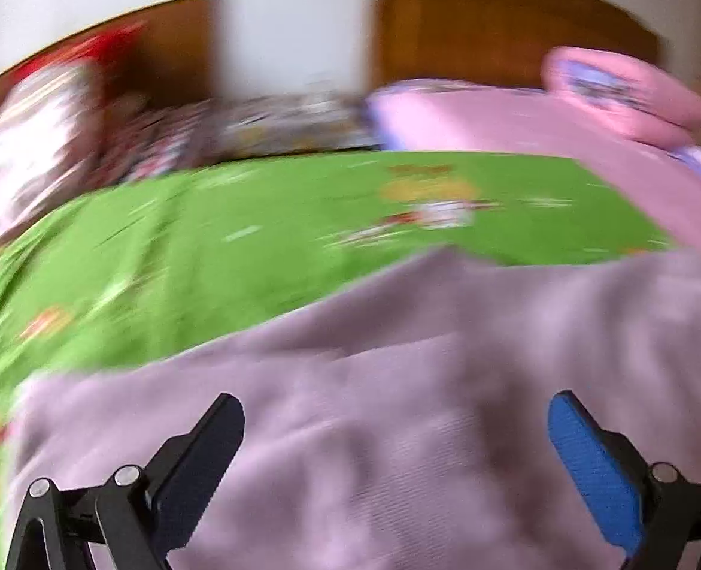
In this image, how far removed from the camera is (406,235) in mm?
317

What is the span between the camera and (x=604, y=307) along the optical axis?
224 mm

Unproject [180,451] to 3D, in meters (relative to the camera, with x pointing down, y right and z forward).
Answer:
(0.038, -0.041, 0.075)

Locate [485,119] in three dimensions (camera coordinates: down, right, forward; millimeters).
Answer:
(-456, 356, 897)

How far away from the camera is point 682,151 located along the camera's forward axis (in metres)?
1.012

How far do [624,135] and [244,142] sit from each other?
1.322 m

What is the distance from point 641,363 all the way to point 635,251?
0.630ft

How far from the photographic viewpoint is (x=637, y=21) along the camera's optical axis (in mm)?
1260

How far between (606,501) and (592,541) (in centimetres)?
11.3

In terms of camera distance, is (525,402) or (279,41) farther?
(279,41)

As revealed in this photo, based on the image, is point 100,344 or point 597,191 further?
point 597,191

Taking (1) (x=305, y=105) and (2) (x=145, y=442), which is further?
(1) (x=305, y=105)

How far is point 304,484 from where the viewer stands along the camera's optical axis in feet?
0.484

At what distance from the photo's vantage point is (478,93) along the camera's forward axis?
112.2 centimetres

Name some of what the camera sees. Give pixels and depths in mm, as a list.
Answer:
- wooden headboard (495, 14): 1144 mm
- green cartoon sheet (279, 223): 323 mm
- folded pink quilt (621, 86): 976 mm

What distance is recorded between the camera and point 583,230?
34.1cm

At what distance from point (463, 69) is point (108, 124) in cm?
132.0

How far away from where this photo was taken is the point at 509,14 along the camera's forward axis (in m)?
1.151
